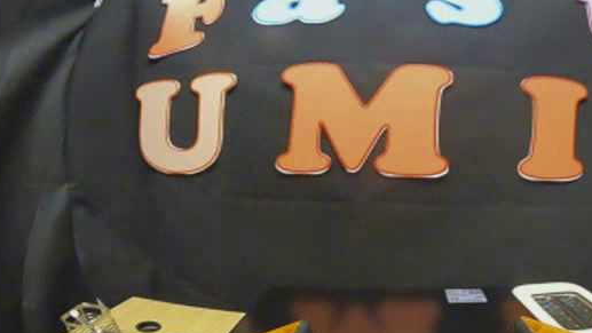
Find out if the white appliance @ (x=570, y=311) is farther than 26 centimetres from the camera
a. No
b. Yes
b
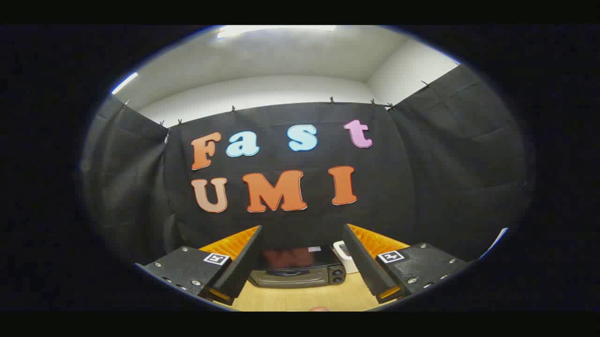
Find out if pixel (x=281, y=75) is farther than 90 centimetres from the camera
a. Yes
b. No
a
